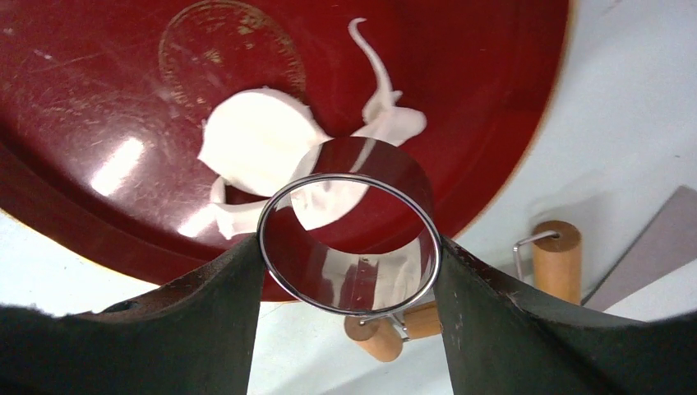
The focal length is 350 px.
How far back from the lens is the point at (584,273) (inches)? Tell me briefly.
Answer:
Roughly 11.0 inches.
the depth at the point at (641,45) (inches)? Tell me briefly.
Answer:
About 6.8 inches.
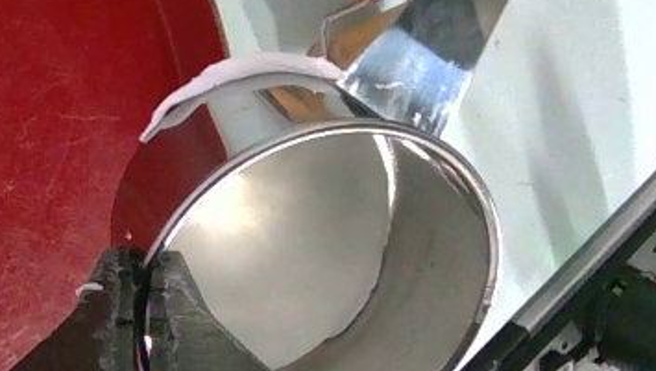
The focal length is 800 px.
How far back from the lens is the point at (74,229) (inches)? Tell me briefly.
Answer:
Roughly 12.1 inches.
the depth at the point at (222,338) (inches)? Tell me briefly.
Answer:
About 3.9 inches.
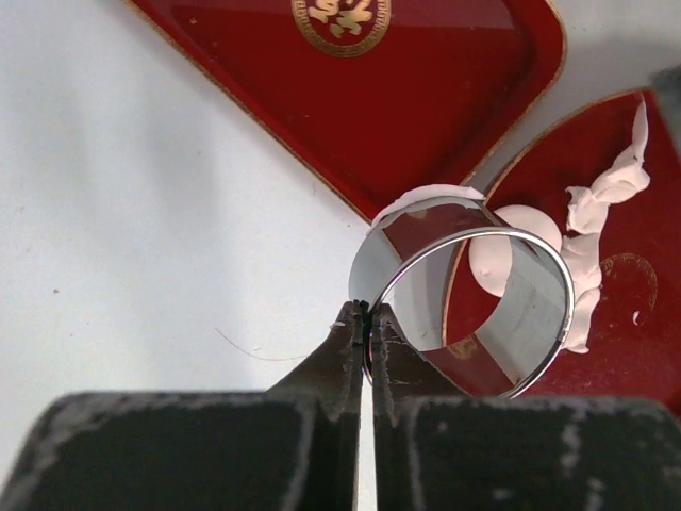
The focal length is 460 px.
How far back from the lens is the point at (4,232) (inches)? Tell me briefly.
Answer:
Roughly 10.6 inches.
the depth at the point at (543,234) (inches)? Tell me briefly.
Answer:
About 11.9 inches.
